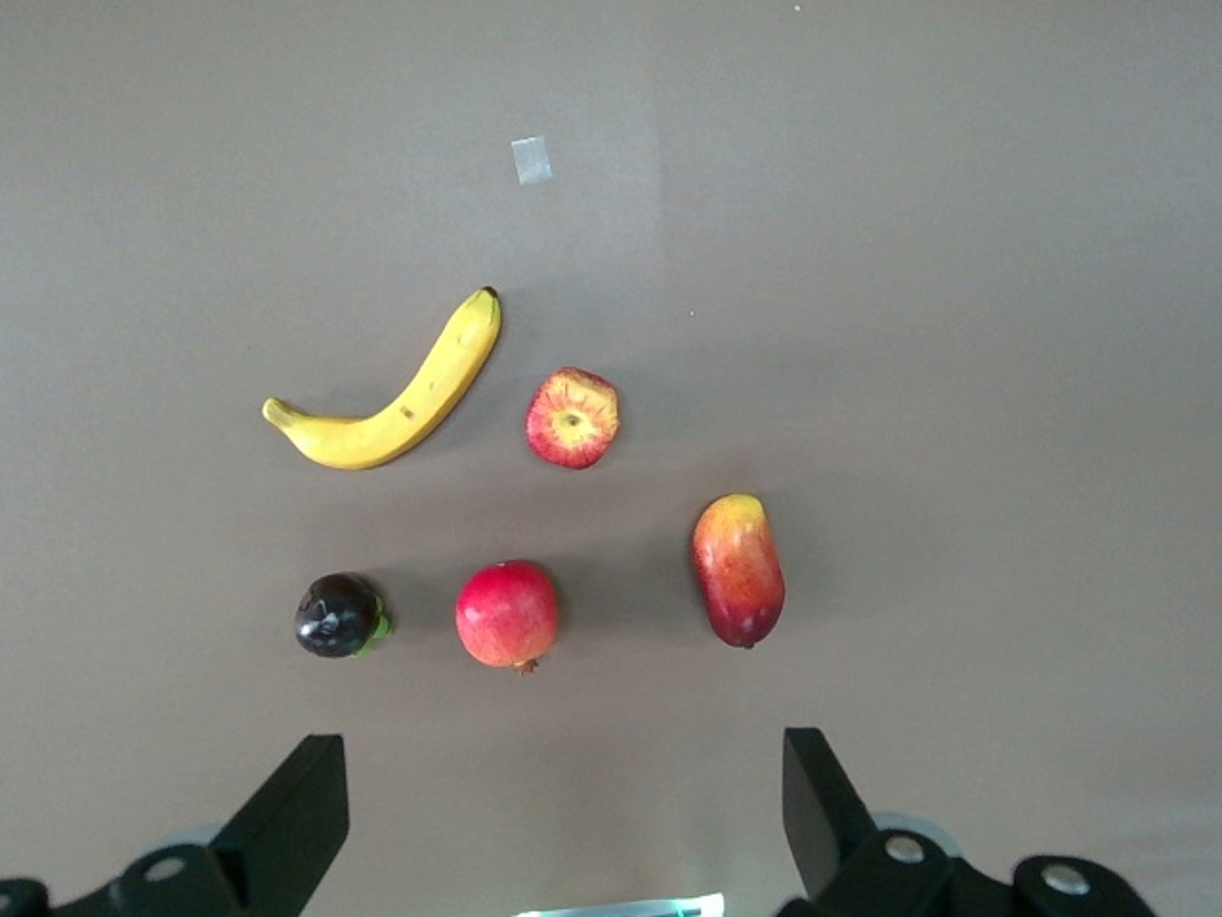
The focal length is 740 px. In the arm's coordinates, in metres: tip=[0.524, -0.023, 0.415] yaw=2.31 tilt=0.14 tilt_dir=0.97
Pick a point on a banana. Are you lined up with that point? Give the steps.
Banana: pixel (350, 444)
Spot straight below the gripper: (585, 441)
Gap right in the picture ≈ -0.172 m
Gap up in the picture ≈ -0.003 m
Picture right, in the arm's axes = (cos(yaw), sin(yaw)) = (cos(2.31), sin(2.31)) = (-0.674, 0.739)
Picture up, in the arm's axes = (-sin(yaw), cos(yaw)) = (-0.739, -0.674)
Move = gap right × picture right + gap up × picture up = -0.172 × (-0.674, 0.739) + (-0.003) × (-0.739, -0.674) = (0.118, -0.125) m
Goal = tip + move = (0.524, -0.023) + (0.118, -0.125) = (0.642, -0.148) m
Length of the move = √(0.118² + (-0.125)²) = 0.172 m
Lined up (within 0.02 m)? 0.172 ≥ 0.02, so no
